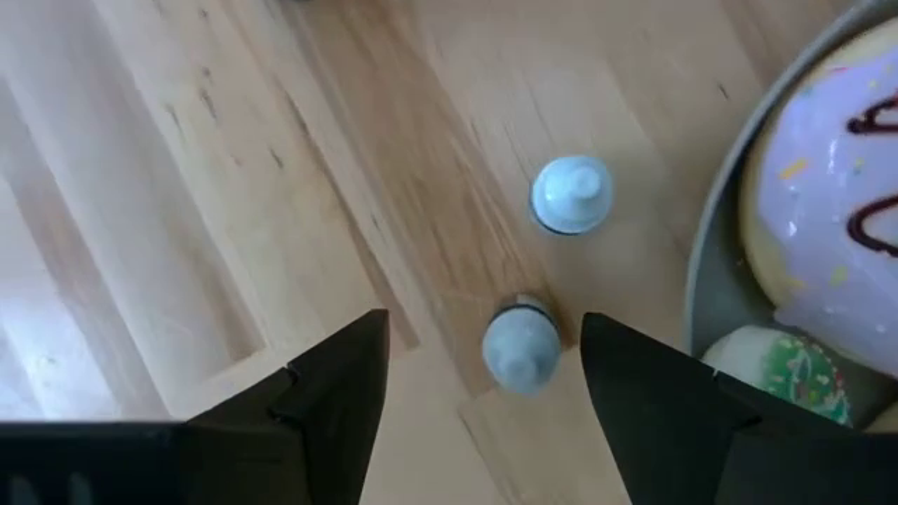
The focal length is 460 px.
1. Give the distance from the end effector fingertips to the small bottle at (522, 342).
The fingertips are 15 mm from the small bottle at (522, 342).
